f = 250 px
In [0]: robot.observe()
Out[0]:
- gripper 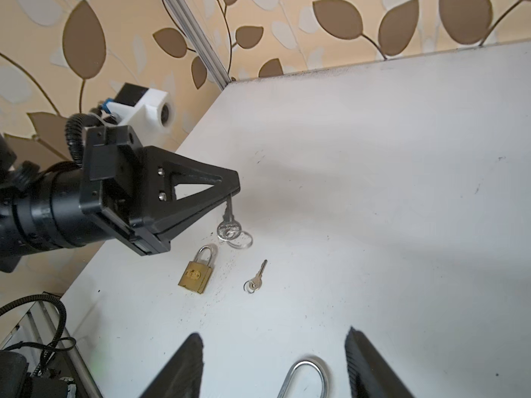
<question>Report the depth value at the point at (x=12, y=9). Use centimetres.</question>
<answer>roughly 50.6 cm</answer>
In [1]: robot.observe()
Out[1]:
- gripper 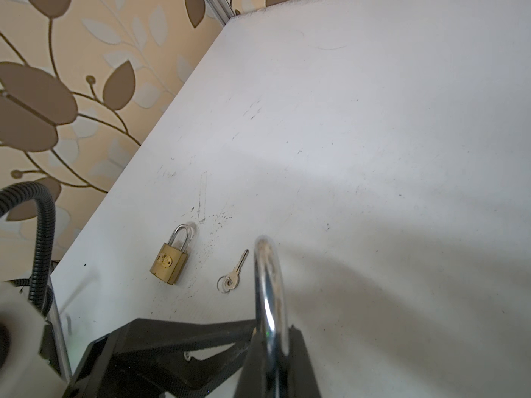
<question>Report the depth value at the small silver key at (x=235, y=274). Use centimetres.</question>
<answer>roughly 28.1 cm</answer>
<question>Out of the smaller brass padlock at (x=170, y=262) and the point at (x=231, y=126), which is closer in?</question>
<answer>the smaller brass padlock at (x=170, y=262)</answer>
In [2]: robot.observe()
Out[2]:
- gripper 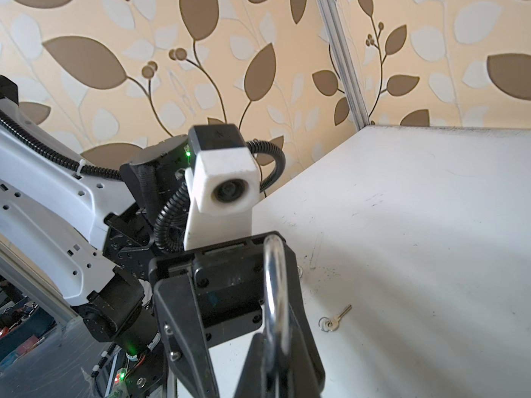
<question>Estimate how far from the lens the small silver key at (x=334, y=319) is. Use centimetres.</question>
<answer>roughly 33.3 cm</answer>
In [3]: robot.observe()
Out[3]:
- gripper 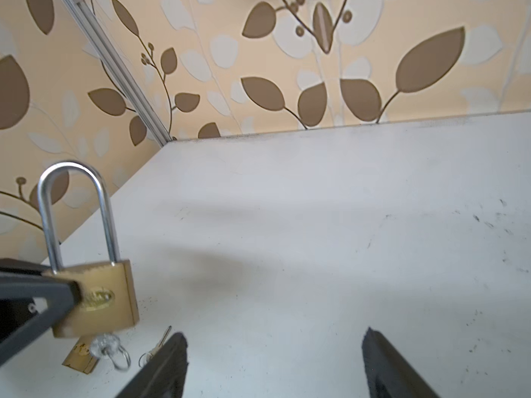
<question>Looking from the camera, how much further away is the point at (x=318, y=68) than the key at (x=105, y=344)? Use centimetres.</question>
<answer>roughly 31.7 cm</answer>
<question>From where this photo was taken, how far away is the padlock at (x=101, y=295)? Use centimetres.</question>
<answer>roughly 18.0 cm</answer>
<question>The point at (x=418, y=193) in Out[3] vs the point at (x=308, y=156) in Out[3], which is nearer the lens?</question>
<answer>the point at (x=418, y=193) in Out[3]</answer>
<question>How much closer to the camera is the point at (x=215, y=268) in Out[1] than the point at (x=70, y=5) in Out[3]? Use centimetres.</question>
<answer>35.1 cm</answer>
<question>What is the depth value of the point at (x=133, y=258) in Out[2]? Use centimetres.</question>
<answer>roughly 26.7 cm</answer>
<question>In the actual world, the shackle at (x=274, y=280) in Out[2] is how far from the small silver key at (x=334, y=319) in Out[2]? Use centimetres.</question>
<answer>roughly 29.3 cm</answer>
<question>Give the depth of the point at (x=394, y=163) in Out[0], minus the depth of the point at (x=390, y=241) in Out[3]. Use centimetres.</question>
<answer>5.1 cm</answer>
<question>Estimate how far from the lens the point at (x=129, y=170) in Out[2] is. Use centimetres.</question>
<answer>roughly 23.5 cm</answer>
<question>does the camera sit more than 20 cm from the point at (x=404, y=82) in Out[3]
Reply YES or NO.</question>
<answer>YES</answer>
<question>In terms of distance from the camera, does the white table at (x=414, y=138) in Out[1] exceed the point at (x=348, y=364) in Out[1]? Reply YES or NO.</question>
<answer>YES</answer>
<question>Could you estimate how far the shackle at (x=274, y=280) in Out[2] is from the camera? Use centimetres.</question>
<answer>roughly 8.3 cm</answer>
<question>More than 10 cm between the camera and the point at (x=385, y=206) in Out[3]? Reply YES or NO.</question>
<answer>YES</answer>
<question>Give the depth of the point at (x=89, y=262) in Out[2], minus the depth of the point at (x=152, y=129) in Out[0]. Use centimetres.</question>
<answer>12.4 cm</answer>
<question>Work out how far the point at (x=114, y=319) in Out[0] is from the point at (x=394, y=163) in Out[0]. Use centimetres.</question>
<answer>roughly 52.5 cm</answer>
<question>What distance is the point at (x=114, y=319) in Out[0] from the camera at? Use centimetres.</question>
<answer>roughly 45.8 cm</answer>
